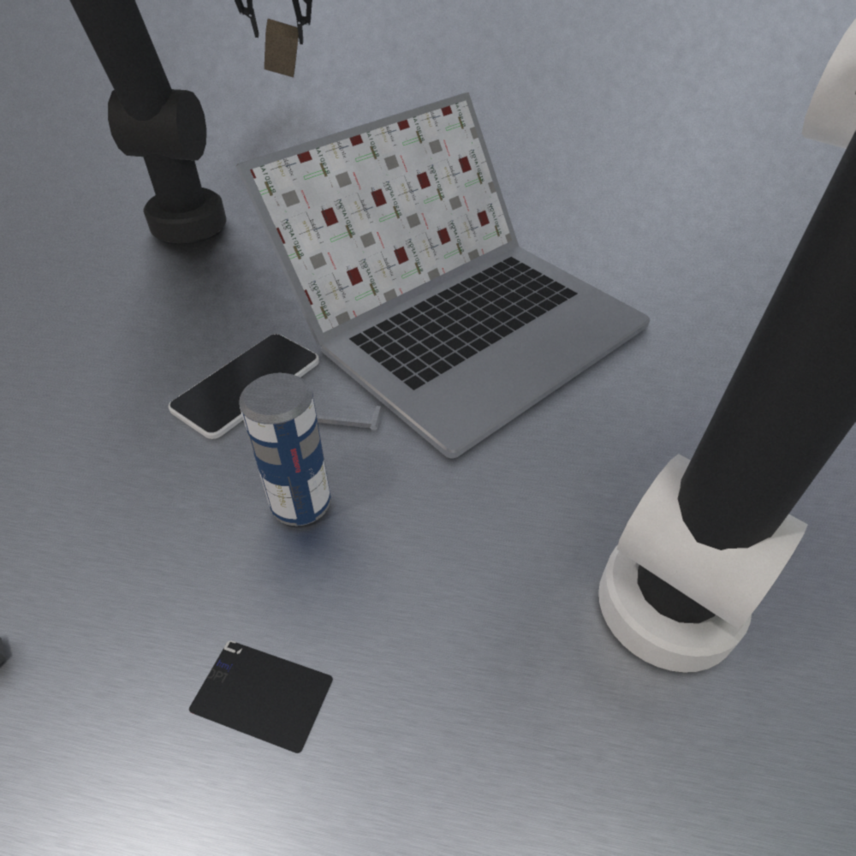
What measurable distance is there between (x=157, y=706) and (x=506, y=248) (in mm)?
651

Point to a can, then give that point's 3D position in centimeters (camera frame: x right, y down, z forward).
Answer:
(287,447), at (-10.4, 1.4, 45.4)

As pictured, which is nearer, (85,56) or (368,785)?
(368,785)

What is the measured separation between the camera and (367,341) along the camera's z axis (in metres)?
0.69

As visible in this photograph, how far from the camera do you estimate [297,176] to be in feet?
2.15

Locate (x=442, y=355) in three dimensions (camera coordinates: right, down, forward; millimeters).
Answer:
(16, -78, 668)

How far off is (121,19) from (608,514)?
0.71 meters

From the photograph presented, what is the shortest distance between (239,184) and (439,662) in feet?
2.71

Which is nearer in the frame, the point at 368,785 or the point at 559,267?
the point at 368,785

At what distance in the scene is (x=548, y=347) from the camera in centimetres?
68.1

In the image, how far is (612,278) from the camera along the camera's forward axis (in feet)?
2.62

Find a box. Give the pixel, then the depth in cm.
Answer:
[281,47], 114.2 cm

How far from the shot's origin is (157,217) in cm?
82.8

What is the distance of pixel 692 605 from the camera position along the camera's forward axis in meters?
0.42

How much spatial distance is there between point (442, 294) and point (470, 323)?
2.51 inches

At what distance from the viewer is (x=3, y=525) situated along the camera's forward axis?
0.53 metres

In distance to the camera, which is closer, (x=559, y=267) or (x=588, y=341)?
(x=588, y=341)

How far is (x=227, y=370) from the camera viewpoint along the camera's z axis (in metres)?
0.66

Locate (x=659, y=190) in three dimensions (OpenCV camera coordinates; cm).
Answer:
(36.5, -37.4, 97.1)
